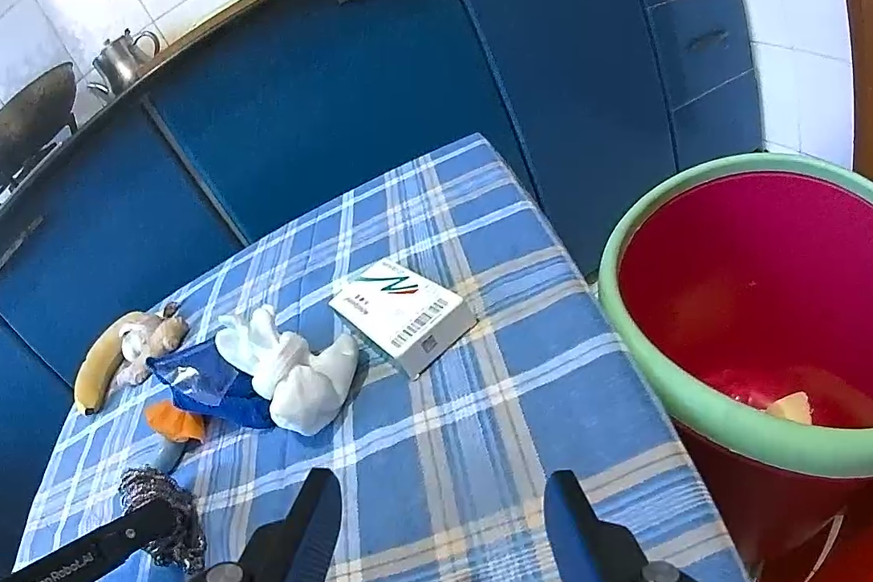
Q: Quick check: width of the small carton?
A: 5.0 cm.
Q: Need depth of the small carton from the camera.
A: 27.4 cm.
